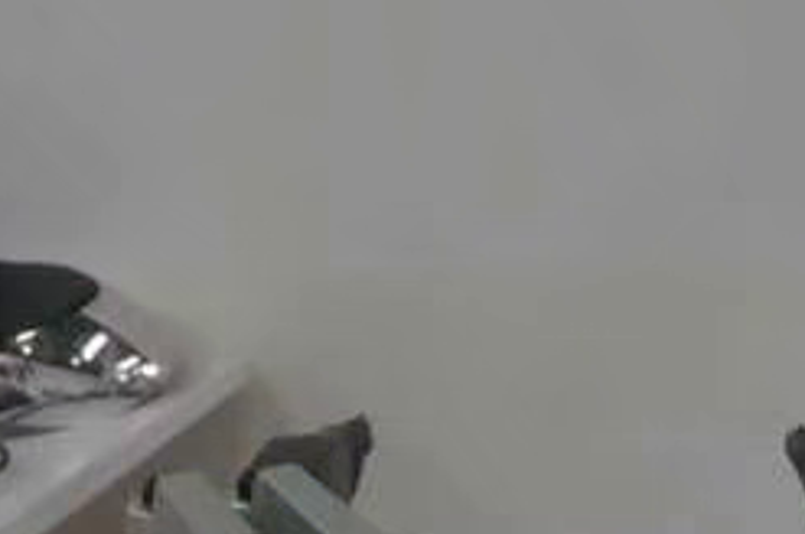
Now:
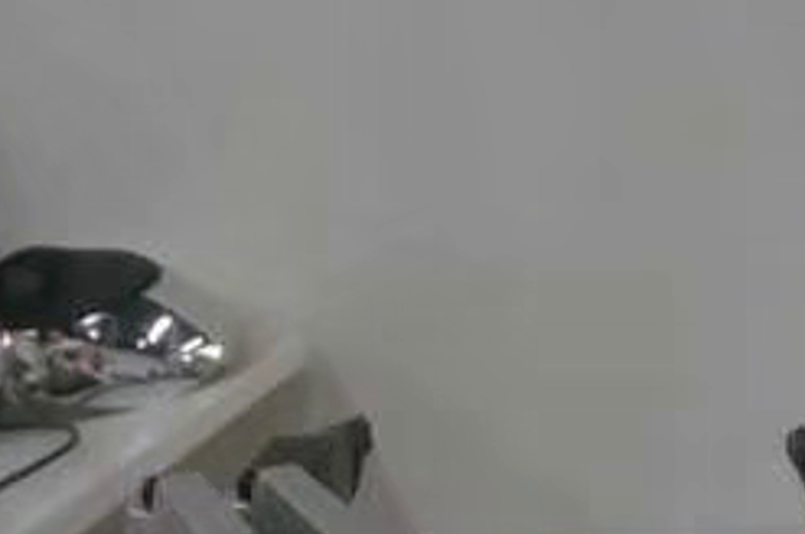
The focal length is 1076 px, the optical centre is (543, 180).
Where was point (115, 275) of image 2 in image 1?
[52, 290]
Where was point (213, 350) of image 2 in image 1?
[150, 368]
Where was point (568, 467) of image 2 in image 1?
[504, 493]
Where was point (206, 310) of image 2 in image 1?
[144, 329]
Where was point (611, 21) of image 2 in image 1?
[560, 53]
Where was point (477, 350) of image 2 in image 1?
[416, 374]
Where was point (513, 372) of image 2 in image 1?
[452, 398]
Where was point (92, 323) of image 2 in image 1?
[26, 339]
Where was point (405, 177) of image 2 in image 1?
[350, 200]
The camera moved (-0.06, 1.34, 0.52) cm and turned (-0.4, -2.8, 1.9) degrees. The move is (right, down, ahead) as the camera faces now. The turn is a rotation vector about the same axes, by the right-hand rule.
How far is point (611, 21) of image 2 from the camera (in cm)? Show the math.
Match in image 1: (560, 53)
Lens distortion: small
Without the rotation = (560, 53) rotated by (0.4, 2.8, -1.9) degrees = (608, 44)
Parallax in y = 44 - 21 = 23 px
Pixels from centre = 44 - 180 = -136 px
Depth = (focal length × move down - pixels from centre × move ahead) / parallax = (1076 × 1.34 - (-136) × 0.52) / 23 = (1441.84 - (-70.72)) / 23 = 1512.56 / 23 = 65.8 cm
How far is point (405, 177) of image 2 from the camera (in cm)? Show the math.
Match in image 1: (350, 200)
Lens distortion: small
Without the rotation = (350, 200) rotated by (0.4, 2.8, -1.9) degrees = (404, 198)
Parallax in y = 198 - 177 = 21 px
Pixels from centre = 198 - 180 = 18 px
Depth = (focal length × move down - pixels from centre × move ahead) / parallax = (1076 × 1.34 - 18 × 0.52) / 21 = (1441.84 - 9.36) / 21 = 1432.48 / 21 = 68.2 cm
